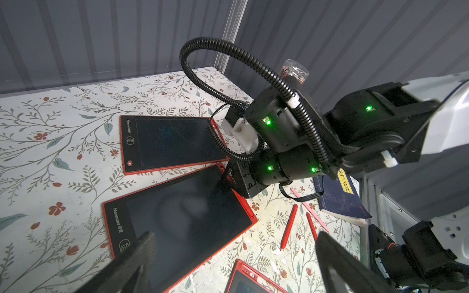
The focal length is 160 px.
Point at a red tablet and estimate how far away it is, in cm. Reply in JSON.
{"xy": [196, 215], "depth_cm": 28.6}
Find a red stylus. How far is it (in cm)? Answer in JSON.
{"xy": [282, 245], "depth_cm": 31.2}
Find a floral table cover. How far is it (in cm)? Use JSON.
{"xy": [61, 161], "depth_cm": 25.9}
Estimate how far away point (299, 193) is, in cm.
41.9
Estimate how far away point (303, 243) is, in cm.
33.4
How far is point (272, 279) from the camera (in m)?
0.270
